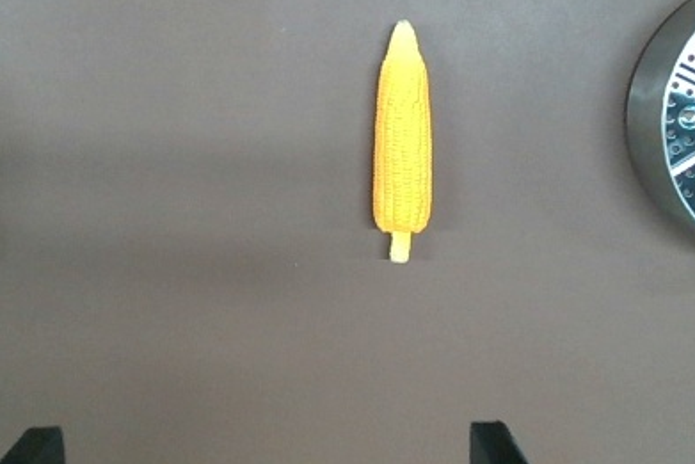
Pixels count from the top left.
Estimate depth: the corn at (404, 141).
Close to 57.8 cm.
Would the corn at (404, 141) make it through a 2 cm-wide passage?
No
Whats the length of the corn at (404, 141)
Roughly 20.8 cm.
